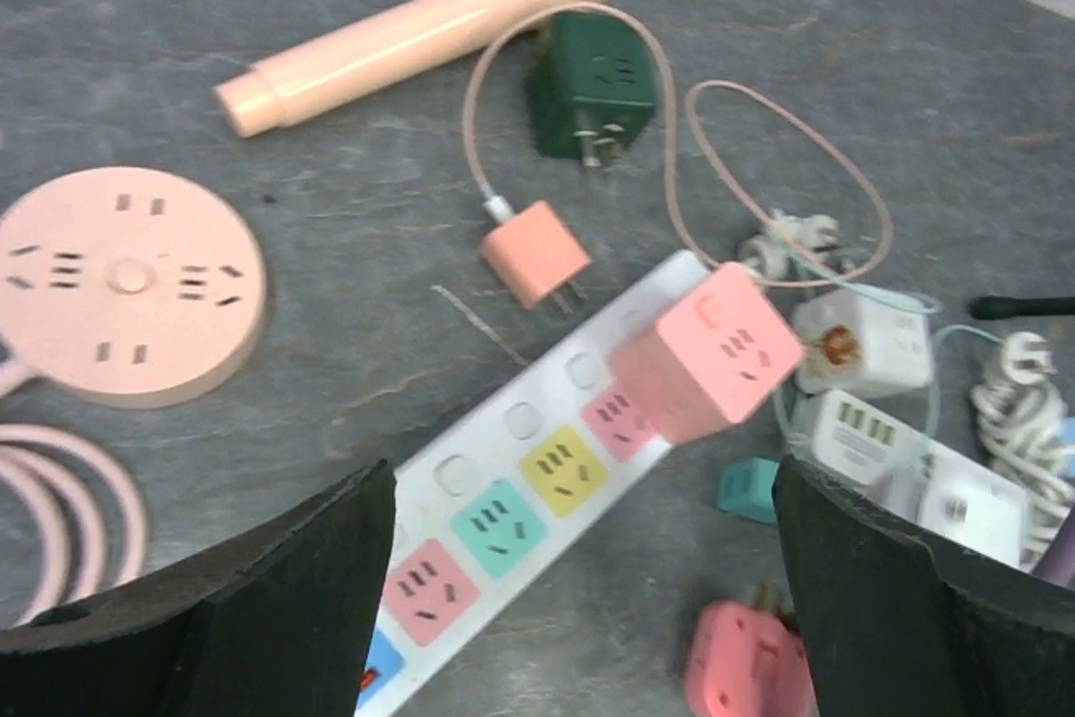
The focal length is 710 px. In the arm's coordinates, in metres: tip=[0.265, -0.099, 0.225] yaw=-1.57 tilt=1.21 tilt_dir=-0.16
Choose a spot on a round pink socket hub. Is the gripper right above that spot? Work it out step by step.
Round pink socket hub: at (122, 269)
Where the gripper would land: (431, 547)
Error right in the image ≈ -0.134 m
Error up in the image ≈ 0.108 m
Image right, in the arm's axes = (cos(yaw), sin(yaw)) = (cos(-1.57), sin(-1.57)) = (0.001, -1.000)
Image up, in the arm's axes = (-sin(yaw), cos(yaw)) = (1.000, 0.001)
Move = error right × image right + error up × image up = -0.134 × (0.001, -1.000) + 0.108 × (1.000, 0.001) = (0.108, 0.134) m
Target = tip + move = (0.265, -0.099) + (0.108, 0.134) = (0.373, 0.035) m
Distance to move = √(0.108² + 0.134²) = 0.172 m
Lined up (within 0.02 m)? 0.172 ≥ 0.02, so no
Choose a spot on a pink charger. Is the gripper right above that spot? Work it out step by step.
Pink charger: at (750, 691)
Where the gripper would land: (431, 547)
Error right in the image ≈ 0.148 m
Error up in the image ≈ -0.063 m
Image right, in the arm's axes = (cos(yaw), sin(yaw)) = (cos(-1.57), sin(-1.57)) = (0.001, -1.000)
Image up, in the arm's axes = (-sin(yaw), cos(yaw)) = (1.000, 0.001)
Move = error right × image right + error up × image up = 0.148 × (0.001, -1.000) + (-0.063) × (1.000, 0.001) = (-0.063, -0.148) m
Target = tip + move = (0.265, -0.099) + (-0.063, -0.148) = (0.202, -0.247) m
Distance to move = √((-0.063)² + (-0.148)²) = 0.161 m
Lined up (within 0.02 m)? 0.161 ≥ 0.02, so no
